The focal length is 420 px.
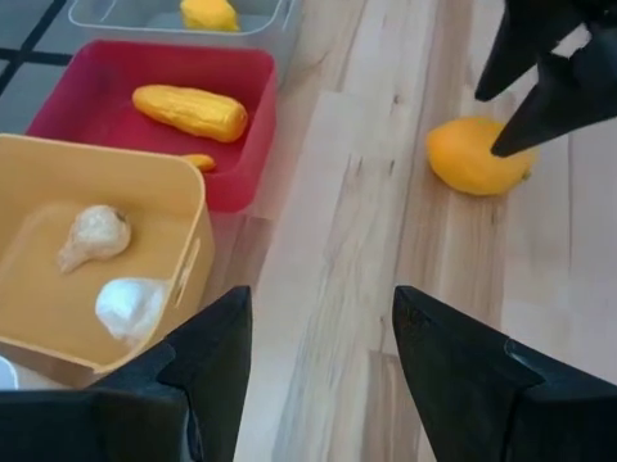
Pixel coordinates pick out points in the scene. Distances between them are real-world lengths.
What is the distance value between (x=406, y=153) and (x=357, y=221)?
3.12 inches

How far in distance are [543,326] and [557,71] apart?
0.564 ft

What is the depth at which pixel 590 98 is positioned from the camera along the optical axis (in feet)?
0.583

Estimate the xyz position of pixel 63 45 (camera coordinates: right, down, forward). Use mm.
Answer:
(-1069, -811, 1749)

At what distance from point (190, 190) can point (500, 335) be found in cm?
25.2

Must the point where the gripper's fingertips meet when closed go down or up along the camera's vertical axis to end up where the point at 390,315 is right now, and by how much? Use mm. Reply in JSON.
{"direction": "down", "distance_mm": 40}

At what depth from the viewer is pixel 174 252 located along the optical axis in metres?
0.329

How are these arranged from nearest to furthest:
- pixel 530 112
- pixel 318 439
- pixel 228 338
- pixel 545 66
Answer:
pixel 228 338
pixel 545 66
pixel 530 112
pixel 318 439

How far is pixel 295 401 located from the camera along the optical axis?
277mm

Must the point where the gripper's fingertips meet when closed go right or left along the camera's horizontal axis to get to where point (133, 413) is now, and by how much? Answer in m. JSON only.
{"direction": "left", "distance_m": 0.022}

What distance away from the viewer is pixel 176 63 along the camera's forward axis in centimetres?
36.5

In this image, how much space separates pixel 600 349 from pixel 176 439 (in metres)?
0.314

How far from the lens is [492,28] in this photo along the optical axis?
0.429 m

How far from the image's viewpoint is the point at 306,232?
335 mm

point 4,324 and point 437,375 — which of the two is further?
point 4,324

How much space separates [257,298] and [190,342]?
0.793ft

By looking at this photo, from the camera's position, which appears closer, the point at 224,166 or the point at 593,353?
the point at 593,353

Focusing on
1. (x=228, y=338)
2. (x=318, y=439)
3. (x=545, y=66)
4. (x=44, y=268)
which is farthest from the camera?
(x=44, y=268)

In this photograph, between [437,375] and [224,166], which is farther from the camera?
[224,166]

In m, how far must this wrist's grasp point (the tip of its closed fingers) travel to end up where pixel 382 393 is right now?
0.194

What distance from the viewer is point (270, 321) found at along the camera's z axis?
303 millimetres

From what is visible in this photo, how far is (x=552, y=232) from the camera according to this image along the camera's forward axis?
32.3cm

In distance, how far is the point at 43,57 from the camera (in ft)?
5.656

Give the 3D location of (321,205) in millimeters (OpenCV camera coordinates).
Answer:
(10, -21, 346)

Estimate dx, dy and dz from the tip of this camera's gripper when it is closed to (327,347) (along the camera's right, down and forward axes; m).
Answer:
(0.009, 0.061, 0.183)

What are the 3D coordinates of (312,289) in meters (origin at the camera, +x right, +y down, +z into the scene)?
(0.003, 0.044, 0.313)

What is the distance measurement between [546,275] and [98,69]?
1.364ft
